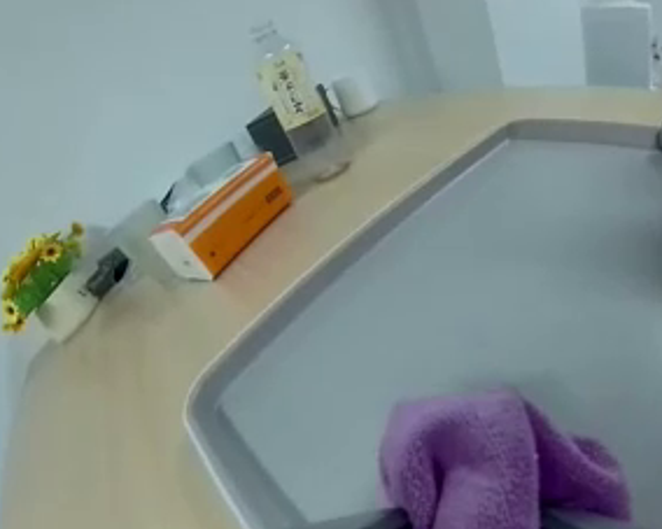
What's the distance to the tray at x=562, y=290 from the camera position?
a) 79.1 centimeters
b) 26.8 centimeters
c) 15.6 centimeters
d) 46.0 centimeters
c) 15.6 centimeters
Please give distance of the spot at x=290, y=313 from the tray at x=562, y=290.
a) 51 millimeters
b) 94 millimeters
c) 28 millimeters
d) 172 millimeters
d) 172 millimeters
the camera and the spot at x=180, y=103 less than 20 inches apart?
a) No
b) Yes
a) No
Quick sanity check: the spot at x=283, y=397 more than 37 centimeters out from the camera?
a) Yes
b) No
b) No
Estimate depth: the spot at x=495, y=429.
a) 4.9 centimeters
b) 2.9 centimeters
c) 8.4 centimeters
c) 8.4 centimeters
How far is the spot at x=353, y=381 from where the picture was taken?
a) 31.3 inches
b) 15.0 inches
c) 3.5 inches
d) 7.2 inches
d) 7.2 inches
